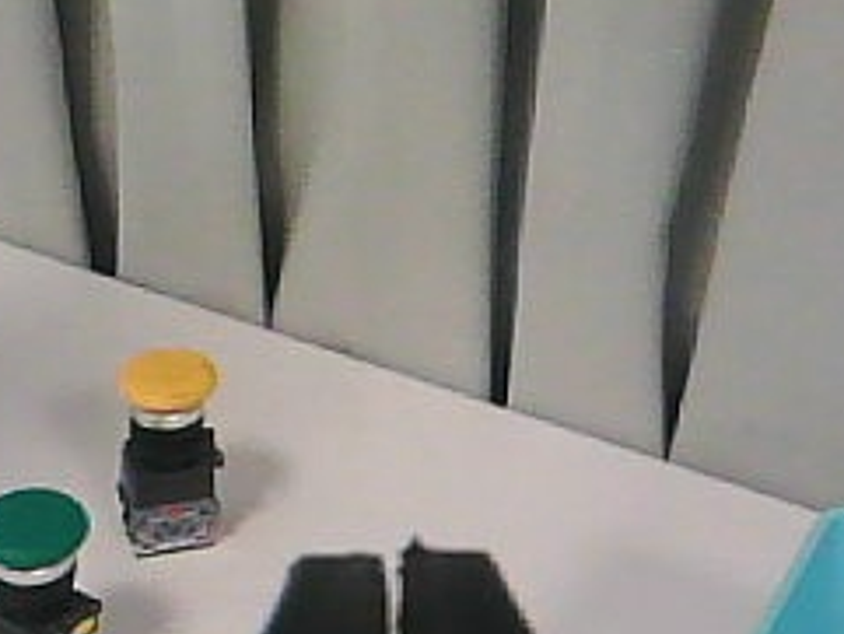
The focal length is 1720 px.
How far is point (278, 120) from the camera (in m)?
0.790
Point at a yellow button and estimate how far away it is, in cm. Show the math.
Pixel: (166, 380)
Edge pixels: (120, 380), (215, 380)
Apparent size = 215 - 120 = 95 px
Actual size ≈ 3.6 cm
Depth = focal length · actual size / apparent size = 1720 · 3.6 / 95 = 65.2 cm
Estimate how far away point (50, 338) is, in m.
0.814
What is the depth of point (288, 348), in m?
0.818
